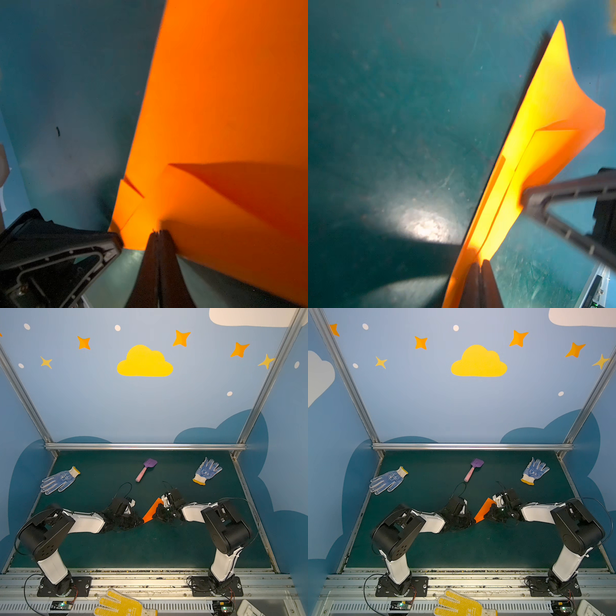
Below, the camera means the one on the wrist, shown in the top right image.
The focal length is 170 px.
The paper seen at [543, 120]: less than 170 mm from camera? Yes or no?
yes
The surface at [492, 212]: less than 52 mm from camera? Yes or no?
no
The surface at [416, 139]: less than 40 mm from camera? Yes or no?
no
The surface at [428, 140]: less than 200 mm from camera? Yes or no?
yes
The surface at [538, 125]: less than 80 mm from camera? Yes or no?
no
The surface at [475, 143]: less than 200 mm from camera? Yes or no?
yes
